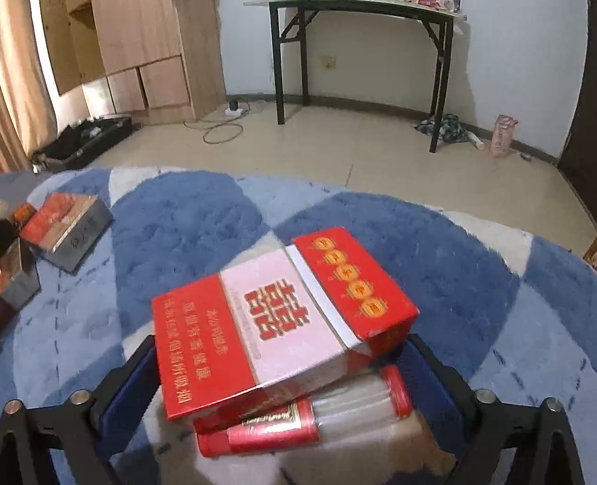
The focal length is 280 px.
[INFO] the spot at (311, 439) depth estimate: 4 inches
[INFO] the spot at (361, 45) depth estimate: 58 inches
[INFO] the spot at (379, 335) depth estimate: 4 inches
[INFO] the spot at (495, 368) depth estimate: 5 inches
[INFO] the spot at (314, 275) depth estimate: 5 inches
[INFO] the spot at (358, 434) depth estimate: 4 inches
